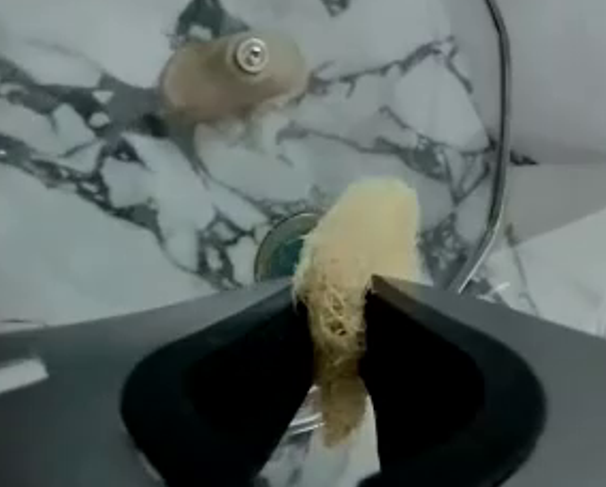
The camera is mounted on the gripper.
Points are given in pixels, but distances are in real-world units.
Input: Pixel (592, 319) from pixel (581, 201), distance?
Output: Approximately 95 millimetres.
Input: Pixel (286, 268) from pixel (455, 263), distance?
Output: Approximately 101 millimetres.
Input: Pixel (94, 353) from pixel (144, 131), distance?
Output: Approximately 110 millimetres.
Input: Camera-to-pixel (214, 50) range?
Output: Approximately 120 millimetres.
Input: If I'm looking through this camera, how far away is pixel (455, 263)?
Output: Approximately 192 millimetres.
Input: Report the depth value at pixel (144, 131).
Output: Approximately 142 millimetres.
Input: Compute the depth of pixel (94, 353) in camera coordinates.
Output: Approximately 67 millimetres.
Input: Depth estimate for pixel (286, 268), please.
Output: Approximately 191 millimetres.
